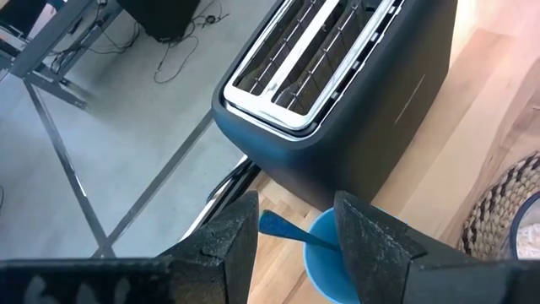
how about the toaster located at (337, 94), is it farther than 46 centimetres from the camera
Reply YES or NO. NO
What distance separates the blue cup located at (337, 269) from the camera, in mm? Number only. 253
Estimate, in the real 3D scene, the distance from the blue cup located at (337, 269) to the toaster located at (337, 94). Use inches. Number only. 6.4
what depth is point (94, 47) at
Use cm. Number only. 277.9
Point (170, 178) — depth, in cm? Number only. 168.2
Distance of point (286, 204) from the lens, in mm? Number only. 365
